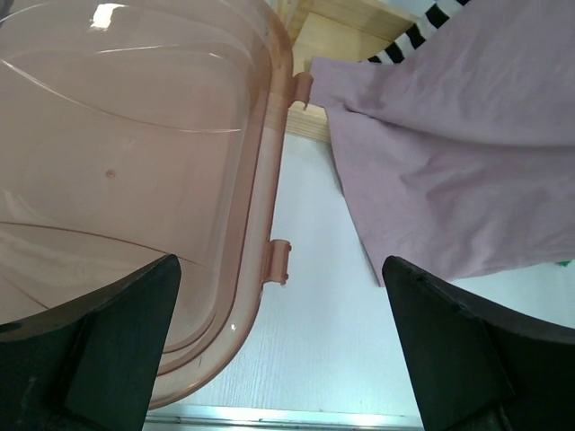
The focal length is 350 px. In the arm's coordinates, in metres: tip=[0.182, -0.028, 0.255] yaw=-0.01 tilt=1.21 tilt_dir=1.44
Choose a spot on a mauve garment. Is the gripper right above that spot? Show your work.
Mauve garment: at (454, 138)
Spot straight below the gripper: (225, 299)
Error right in the picture: about 0.272 m
Error up in the picture: about 0.208 m
Picture right, in the arm's axes = (cos(yaw), sin(yaw)) = (cos(-0.01), sin(-0.01)) = (1.000, -0.010)
Picture up, in the arm's axes = (-sin(yaw), cos(yaw)) = (0.010, 1.000)
Move = error right * picture right + error up * picture up = 0.272 * (1.000, -0.010) + 0.208 * (0.010, 1.000) = (0.274, 0.205) m
New position = tip + move = (0.182, -0.028) + (0.274, 0.205) = (0.456, 0.177) m
Length of the move = sqrt(0.274^2 + 0.205^2) = 0.342 m
Lined up (within 0.02 m)? 0.342 >= 0.02, so no
